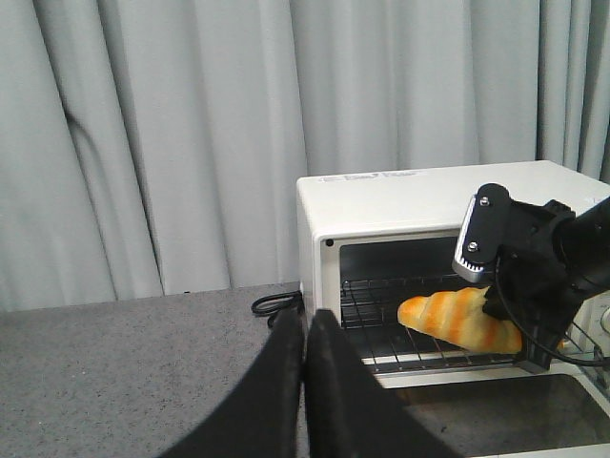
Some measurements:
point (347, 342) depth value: 9.4 centimetres
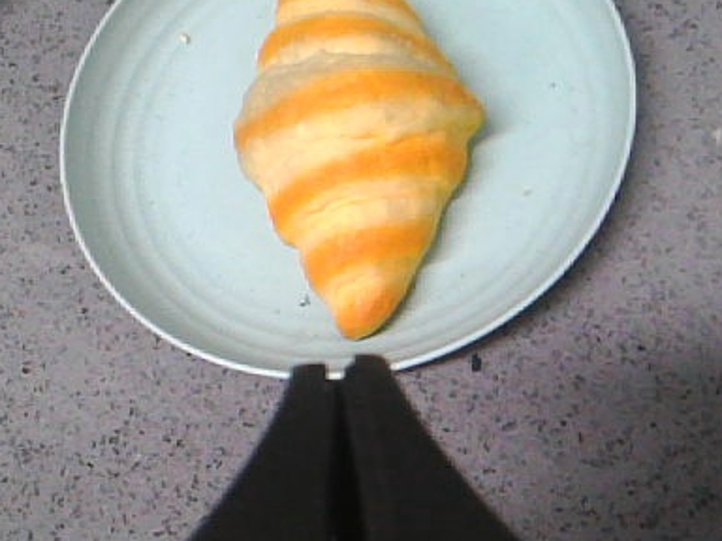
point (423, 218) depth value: 29.3 centimetres
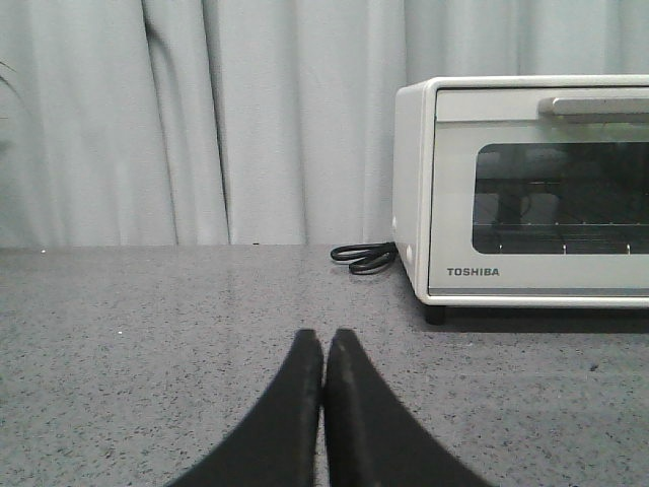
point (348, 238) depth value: 69.8 centimetres
